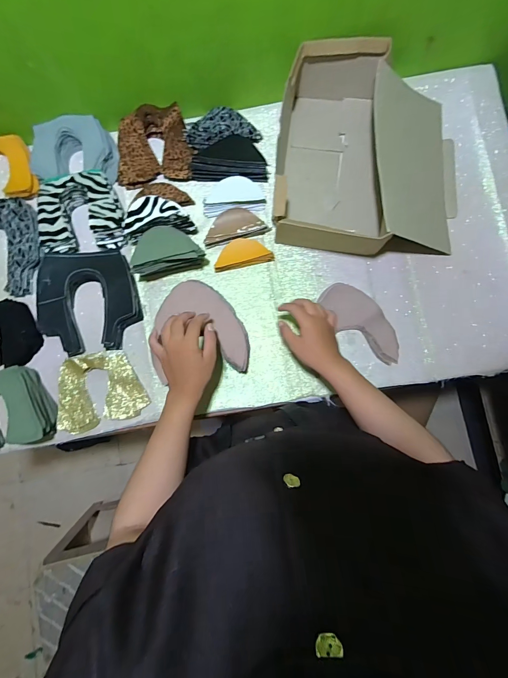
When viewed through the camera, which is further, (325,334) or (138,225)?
(138,225)

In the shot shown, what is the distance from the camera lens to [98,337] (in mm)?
605

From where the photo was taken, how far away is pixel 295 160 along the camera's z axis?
64.6 centimetres

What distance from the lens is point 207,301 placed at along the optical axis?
56.3 centimetres

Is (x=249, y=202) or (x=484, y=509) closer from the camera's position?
(x=484, y=509)

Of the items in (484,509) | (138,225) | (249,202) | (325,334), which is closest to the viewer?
(484,509)

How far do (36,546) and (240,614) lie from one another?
145.5 cm

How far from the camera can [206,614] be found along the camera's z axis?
193 millimetres

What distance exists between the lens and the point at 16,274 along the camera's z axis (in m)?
0.615

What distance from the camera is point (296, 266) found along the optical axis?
62.8cm

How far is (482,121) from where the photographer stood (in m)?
0.624

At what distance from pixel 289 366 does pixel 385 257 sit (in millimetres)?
282

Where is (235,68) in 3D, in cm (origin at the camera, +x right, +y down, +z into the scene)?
(-3.3, -49.5, 58.9)

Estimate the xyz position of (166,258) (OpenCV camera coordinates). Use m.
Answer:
(-0.152, -0.141, 0.561)

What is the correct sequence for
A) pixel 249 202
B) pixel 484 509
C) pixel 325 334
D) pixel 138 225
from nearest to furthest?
1. pixel 484 509
2. pixel 325 334
3. pixel 138 225
4. pixel 249 202

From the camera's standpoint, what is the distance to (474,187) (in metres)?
0.612

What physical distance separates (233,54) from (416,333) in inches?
23.67

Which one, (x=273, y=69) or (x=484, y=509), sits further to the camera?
(x=273, y=69)

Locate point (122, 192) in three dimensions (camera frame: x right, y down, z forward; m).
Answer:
(-0.267, -0.296, 0.653)

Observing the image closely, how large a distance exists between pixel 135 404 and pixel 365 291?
484mm

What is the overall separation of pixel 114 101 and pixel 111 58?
7.2 centimetres

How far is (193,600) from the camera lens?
20.1 cm

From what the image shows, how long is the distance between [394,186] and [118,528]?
648mm
